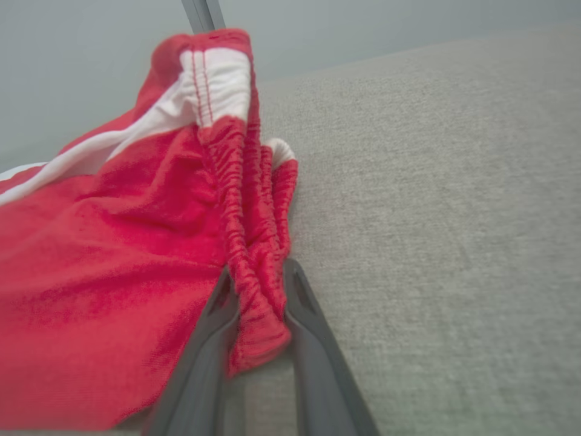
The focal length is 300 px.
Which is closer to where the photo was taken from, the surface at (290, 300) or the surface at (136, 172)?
the surface at (290, 300)

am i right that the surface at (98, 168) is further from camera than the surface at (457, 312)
yes

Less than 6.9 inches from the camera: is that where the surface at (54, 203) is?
yes

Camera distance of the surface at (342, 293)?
3.8 inches

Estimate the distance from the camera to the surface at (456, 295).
3.6 inches

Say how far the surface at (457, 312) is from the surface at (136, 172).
4.9 inches

